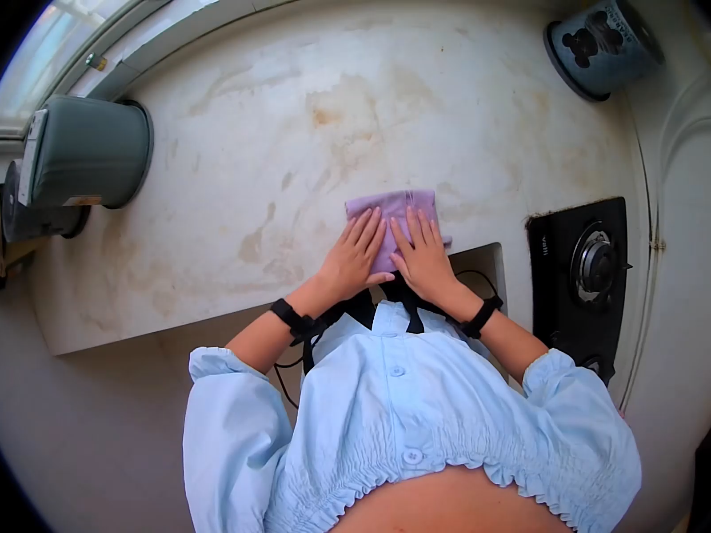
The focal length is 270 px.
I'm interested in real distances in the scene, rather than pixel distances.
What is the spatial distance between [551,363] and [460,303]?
0.558ft

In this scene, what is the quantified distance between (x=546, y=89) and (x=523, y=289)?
479 millimetres

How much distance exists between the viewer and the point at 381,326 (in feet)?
1.356

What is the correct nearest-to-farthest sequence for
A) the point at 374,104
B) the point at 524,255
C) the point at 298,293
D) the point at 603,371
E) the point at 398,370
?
the point at 398,370 < the point at 298,293 < the point at 374,104 < the point at 524,255 < the point at 603,371

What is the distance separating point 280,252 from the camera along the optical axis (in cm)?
47.9

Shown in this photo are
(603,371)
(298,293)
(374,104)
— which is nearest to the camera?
(298,293)

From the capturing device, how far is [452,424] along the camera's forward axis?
19.2 centimetres

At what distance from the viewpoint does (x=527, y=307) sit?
512mm

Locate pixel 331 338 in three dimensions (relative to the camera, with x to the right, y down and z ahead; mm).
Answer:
(-45, 130, 482)

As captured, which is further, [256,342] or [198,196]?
[198,196]

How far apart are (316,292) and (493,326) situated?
10.44 inches

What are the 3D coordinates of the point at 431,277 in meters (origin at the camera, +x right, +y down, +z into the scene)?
(0.122, 0.018, 0.425)

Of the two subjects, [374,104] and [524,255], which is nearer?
[374,104]

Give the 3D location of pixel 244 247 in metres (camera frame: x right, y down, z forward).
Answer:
(-0.206, -0.035, 0.475)

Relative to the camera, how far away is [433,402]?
0.719 ft

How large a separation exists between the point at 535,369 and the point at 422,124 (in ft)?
1.466

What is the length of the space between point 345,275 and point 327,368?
152mm

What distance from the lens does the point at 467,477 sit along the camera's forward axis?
14.4cm

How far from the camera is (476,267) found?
0.652 metres

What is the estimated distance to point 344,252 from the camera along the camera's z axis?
1.449 feet

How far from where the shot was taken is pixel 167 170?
0.436 m

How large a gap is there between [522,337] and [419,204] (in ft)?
0.913
